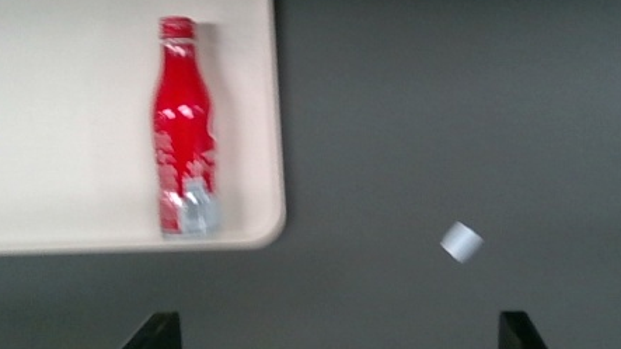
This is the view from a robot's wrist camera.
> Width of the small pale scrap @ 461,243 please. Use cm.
I'd say 3.3 cm.
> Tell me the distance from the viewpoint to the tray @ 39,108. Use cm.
It's roughly 49.9 cm from the lens.
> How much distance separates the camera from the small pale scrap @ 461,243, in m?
I'd estimate 0.504 m.
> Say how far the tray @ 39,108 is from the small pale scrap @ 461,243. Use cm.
I get 41.2 cm.
